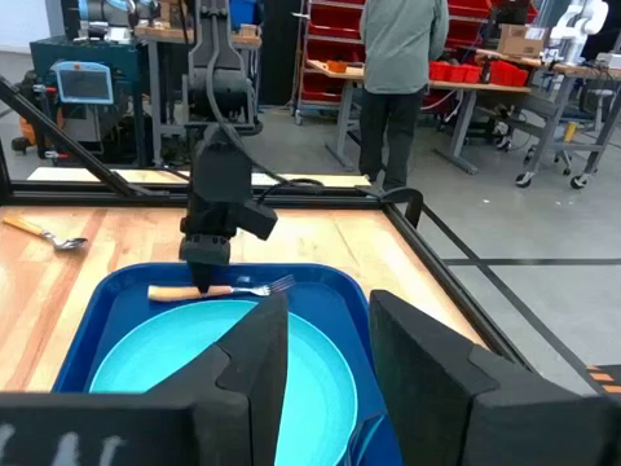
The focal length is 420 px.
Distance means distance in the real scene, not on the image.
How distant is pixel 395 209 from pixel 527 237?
7.053ft

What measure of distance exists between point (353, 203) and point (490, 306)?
1.40m

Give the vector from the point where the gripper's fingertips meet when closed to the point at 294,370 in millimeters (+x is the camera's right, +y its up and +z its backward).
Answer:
(-22, -128, -333)

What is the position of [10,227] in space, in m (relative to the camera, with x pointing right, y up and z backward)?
(-0.478, 0.009, -0.631)

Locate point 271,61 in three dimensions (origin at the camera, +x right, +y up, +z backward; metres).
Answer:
(-0.375, 1.602, -3.871)

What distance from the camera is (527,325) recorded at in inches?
73.81

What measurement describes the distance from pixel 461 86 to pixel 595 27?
900mm

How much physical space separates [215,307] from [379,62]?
6.611 ft

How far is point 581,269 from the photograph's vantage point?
2371 mm

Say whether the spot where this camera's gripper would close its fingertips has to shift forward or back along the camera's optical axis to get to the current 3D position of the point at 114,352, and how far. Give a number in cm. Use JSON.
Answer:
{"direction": "forward", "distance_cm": 31.4}

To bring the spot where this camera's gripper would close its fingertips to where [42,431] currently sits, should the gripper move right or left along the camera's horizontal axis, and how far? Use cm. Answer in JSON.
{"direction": "left", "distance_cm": 2.7}

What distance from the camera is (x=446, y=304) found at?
1.974 ft

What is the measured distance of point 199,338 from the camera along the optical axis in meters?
0.47

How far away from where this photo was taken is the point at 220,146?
0.40m

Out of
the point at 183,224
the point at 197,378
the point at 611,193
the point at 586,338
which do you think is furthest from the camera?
the point at 611,193

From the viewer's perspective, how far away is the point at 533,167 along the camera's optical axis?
3429 mm

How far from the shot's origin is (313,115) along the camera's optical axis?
4.48 m

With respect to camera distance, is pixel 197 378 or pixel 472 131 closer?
pixel 197 378

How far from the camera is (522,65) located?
3397 mm

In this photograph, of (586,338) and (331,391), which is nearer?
(331,391)

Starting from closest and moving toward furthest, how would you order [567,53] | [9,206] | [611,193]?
[9,206], [567,53], [611,193]

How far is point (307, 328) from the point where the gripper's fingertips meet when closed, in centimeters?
38.1

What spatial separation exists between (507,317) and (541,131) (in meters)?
2.16

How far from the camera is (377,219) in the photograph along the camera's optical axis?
813 mm

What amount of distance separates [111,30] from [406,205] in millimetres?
2202

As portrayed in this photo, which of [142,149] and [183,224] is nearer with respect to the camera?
[183,224]

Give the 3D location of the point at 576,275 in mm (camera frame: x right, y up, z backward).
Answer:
(1424, -226, -2307)
